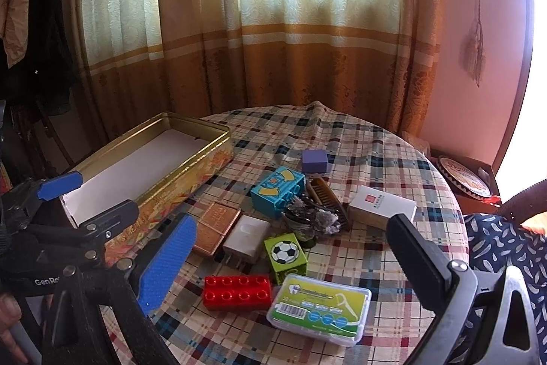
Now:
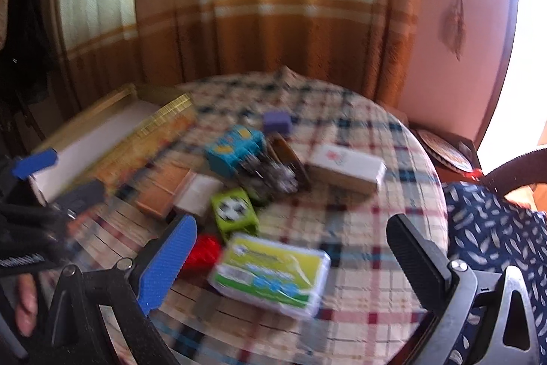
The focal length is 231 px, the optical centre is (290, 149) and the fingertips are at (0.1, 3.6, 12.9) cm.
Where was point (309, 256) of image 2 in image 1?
[356, 293]
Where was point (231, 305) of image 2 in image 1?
[284, 336]
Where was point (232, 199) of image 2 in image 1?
[284, 243]
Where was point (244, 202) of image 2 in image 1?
[294, 245]
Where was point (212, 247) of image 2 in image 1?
[265, 285]
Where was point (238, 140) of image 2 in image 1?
[282, 182]
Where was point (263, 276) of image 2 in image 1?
[316, 311]
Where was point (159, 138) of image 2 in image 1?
[198, 174]
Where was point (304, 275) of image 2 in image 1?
[352, 310]
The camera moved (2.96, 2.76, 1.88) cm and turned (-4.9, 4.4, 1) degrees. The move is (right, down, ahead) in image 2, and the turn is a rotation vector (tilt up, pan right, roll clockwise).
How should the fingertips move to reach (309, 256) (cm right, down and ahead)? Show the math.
Same point in image 1: (356, 293)
Lens distortion: too large to triangulate
Depth: about 15.3 cm
Right of the camera: about 1.4 cm
Down from the camera: about 7.7 cm
Offset = (right, down, depth) - fingertips = (1.4, 7.7, 15.3) - (0.1, 3.6, 12.9) = (1.3, 4.1, 2.4) cm
Between the fingers? no
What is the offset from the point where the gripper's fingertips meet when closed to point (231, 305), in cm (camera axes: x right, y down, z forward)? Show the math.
Same point in image 1: (284, 336)
Lens distortion: too large to triangulate
Depth: about 13.9 cm
Right of the camera: about -4.4 cm
Down from the camera: about 11.7 cm
Offset = (right, down, depth) - fingertips = (-4.4, 11.7, 13.9) - (0.1, 3.6, 12.9) = (-4.5, 8.1, 1.0) cm
Between the fingers? no
